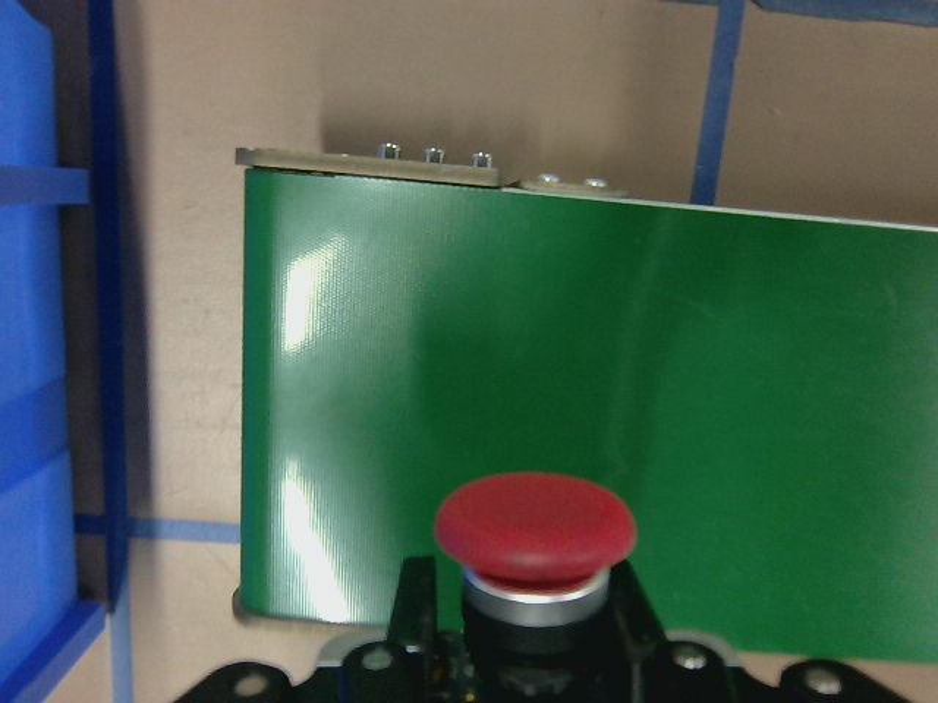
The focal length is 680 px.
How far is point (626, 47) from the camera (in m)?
0.26
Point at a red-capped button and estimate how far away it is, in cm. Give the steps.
Pixel: (532, 530)
Opposite edges: (436, 530), (635, 530)
Apparent size = 635 - 436 = 199 px
Physical size ≈ 4.2 cm
Depth = focal length × physical size / apparent size = 680 × 4.2 / 199 = 14.4 cm
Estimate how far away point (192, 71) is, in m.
0.26
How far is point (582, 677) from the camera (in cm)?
13.2
